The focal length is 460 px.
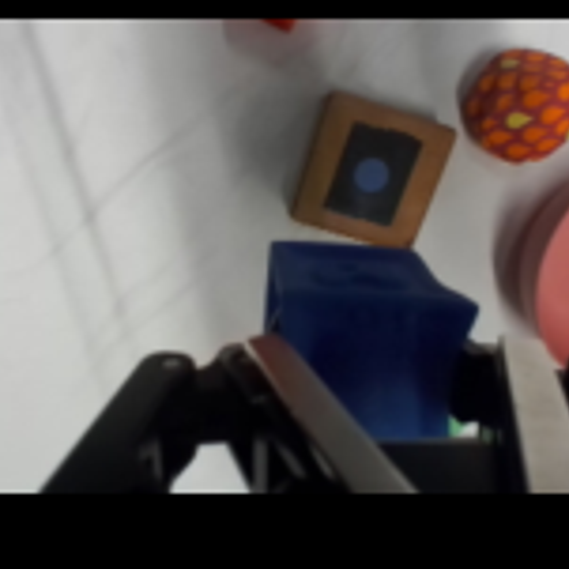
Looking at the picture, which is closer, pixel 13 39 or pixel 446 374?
pixel 446 374

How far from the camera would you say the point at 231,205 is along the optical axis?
13.49 inches

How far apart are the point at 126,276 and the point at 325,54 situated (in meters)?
0.22

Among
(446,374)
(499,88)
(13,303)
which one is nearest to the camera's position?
(446,374)

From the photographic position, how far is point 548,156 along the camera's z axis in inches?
12.35

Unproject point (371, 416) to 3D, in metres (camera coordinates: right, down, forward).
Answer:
(0.025, 0.038, 0.134)

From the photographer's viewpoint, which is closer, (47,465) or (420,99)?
(420,99)

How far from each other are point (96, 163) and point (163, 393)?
281 mm

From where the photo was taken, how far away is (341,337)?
126mm

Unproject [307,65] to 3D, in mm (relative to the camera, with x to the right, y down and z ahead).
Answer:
(16, -156, 317)

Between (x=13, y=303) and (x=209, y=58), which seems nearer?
(x=209, y=58)

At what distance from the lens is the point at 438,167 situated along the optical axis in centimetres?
30.6

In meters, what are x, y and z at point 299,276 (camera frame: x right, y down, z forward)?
(0.004, -0.002, 0.132)

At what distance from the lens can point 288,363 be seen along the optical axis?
0.340 feet

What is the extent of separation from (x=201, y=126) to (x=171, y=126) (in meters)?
0.02

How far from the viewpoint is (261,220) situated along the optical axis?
34.7cm

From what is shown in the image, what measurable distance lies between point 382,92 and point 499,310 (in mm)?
197

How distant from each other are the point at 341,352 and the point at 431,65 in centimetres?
27.6

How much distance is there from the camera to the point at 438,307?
127 mm

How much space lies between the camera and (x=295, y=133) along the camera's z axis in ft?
1.08

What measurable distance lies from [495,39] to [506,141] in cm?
7.9

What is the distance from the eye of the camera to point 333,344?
0.13m

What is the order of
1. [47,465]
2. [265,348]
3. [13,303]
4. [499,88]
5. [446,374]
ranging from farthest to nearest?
[47,465] → [13,303] → [499,88] → [446,374] → [265,348]
